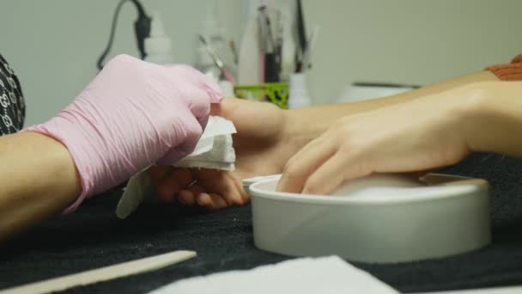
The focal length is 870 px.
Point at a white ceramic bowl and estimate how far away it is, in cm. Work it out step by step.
Position in the image: (374, 218)
Endpoints: (252, 220), (488, 215)
Size in pixels = sqrt((488 - 252)^2 + (220 - 215)^2) = 236 px
Physical size: about 15.7 cm
Distance from the camera = focal length * physical size / size in pixels = 870 * 15.7 / 236 = 57.9 cm
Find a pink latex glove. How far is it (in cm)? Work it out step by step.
Position in the image: (132, 120)
Endpoints: (70, 151), (213, 82)
Size in pixels = sqrt((213 - 70)^2 + (151 - 82)^2) = 159 px
Physical size: about 12.6 cm
Distance from the camera = focal length * physical size / size in pixels = 870 * 12.6 / 159 = 68.9 cm
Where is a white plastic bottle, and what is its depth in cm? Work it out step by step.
Position in the image: (158, 43)
Endpoints: (154, 12), (160, 64)
Size in pixels = sqrt((160 - 154)^2 + (64 - 12)^2) = 52 px
Physical size: about 6.5 cm
Distance from the camera = focal length * physical size / size in pixels = 870 * 6.5 / 52 = 108.8 cm
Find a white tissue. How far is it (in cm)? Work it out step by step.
Position in the image: (199, 157)
Endpoints: (116, 207), (235, 131)
Size in pixels = sqrt((235 - 116)^2 + (207 - 131)^2) = 141 px
Physical size: about 12.7 cm
Distance from the camera = focal length * physical size / size in pixels = 870 * 12.7 / 141 = 78.4 cm
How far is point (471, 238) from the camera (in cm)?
58.5
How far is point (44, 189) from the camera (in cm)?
65.7
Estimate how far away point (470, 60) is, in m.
1.302
